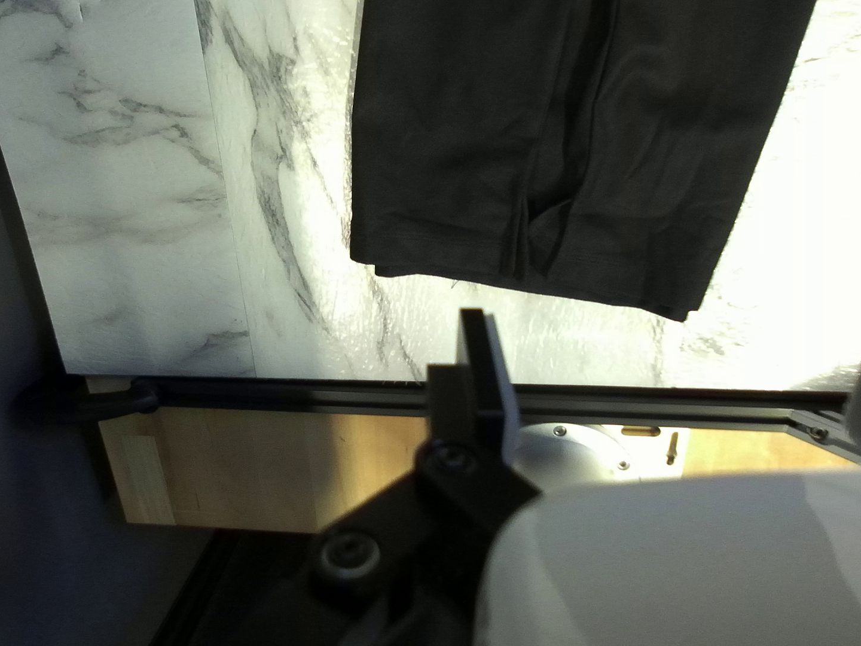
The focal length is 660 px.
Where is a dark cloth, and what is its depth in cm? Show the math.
Location: (562, 117)
Edge pixels: (351, 157), (756, 160)
Size in the image = √((756 - 351)² + (160 - 157)²) = 405 px
True size ≈ 23.7 cm
Distance = focal length · true size / size in the image = 660 · 23.7 / 405 = 38.6 cm
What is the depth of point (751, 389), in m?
0.456
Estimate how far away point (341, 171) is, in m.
0.426
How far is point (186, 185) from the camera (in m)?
0.443
